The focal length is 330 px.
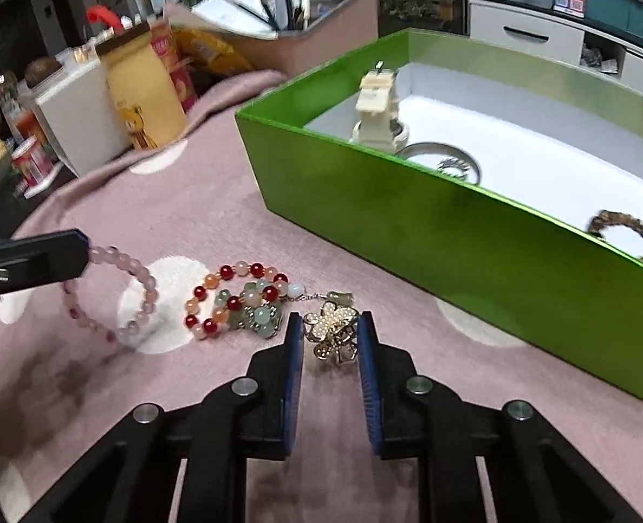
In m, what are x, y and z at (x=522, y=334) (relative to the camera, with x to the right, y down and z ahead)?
(0.093, 0.035, 0.133)

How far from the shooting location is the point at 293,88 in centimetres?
18.8

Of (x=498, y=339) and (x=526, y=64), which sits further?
(x=526, y=64)

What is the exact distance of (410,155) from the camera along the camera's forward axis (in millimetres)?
233

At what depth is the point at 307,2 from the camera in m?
0.327

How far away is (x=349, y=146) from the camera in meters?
0.127

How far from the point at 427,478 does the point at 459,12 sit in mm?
2008

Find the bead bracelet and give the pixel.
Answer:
(234, 299)

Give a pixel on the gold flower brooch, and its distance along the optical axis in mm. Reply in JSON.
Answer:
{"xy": [335, 333], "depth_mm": 127}

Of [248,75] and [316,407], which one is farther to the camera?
[248,75]

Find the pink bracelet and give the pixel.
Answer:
(112, 292)

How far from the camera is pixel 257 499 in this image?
11.3 cm

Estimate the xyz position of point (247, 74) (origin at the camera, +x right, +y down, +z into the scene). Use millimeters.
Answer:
(-92, -226, 354)

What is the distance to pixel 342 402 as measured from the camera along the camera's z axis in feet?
0.448

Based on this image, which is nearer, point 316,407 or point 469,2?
point 316,407

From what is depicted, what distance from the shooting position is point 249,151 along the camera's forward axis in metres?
0.182

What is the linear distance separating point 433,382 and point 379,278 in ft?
0.319

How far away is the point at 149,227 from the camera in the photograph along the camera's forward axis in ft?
0.765

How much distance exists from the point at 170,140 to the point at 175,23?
0.166m

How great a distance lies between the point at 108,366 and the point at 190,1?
581 millimetres
